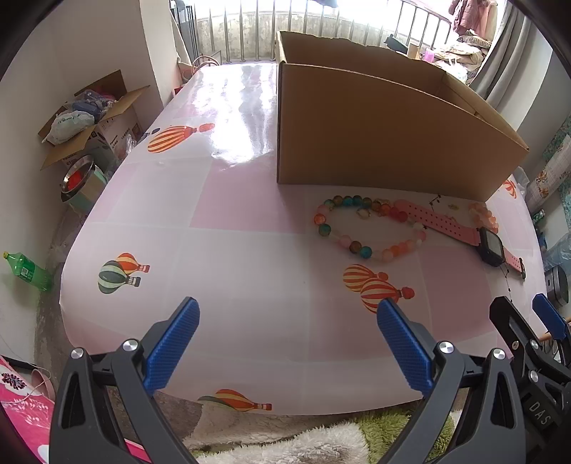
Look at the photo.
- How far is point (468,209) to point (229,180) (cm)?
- Best guess: 31.9 centimeters.
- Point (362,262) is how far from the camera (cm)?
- It's roughly 18.9 centimeters from the lens.
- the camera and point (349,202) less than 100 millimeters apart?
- no
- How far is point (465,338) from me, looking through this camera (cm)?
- Somewhere near 14.8 centimeters.
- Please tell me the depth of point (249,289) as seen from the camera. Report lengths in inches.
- Looks like 6.8 inches.
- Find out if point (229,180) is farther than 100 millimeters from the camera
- yes
